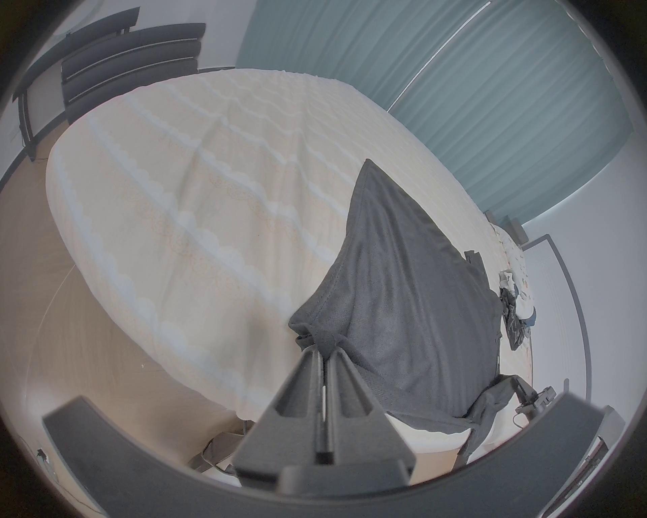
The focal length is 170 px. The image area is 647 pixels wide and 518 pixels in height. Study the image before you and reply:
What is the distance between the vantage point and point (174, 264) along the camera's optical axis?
0.114 meters

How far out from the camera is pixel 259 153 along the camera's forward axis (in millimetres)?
206

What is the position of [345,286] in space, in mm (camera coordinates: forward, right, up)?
(174, 23, -27)

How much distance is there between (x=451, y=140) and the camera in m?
1.063

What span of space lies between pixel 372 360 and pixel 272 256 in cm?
13.3

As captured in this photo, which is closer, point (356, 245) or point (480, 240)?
point (356, 245)

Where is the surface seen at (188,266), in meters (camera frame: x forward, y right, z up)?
(0.119, -0.108, -0.006)

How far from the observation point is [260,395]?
0.109 m

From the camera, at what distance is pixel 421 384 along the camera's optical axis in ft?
0.523

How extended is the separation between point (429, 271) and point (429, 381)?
0.561 feet

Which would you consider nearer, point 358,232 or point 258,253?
point 258,253

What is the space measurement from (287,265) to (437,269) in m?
0.271

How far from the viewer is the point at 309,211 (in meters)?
0.204

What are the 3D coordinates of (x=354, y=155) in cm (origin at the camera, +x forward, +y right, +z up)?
(32.6, 6.4, 21.3)

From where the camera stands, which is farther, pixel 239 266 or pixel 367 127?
pixel 367 127

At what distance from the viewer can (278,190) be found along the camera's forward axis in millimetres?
193

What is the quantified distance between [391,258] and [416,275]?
0.173 ft

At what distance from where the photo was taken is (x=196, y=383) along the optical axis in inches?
3.73

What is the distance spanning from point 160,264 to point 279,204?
129mm

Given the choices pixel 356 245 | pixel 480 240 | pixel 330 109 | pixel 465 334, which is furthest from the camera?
pixel 480 240

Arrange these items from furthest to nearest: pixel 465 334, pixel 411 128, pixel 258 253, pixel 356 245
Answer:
pixel 411 128 → pixel 465 334 → pixel 356 245 → pixel 258 253

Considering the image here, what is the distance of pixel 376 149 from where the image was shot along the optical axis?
407mm

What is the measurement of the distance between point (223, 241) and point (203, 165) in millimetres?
104
